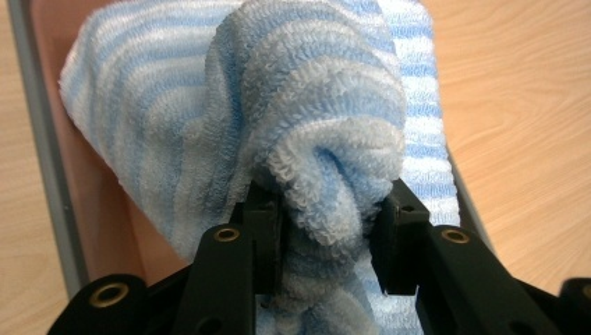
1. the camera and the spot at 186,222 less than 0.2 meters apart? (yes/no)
Yes.
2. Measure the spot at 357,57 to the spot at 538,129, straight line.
0.367 meters.
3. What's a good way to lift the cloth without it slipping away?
Keep a firm pinch on the bunched fold and raise it slowly so the loose fabric can follow.
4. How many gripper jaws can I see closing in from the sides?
Two jaws.
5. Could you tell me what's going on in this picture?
A black two-jawed gripper is pinching a bunched-up part of a striped terry cloth. The cloth lies over a shallow container with a grey rim and a pinkish-brown inside. The container sits on a light wood-grain surface.
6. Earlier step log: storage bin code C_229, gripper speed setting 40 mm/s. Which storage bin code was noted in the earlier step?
The storage bin code noted was C_229.
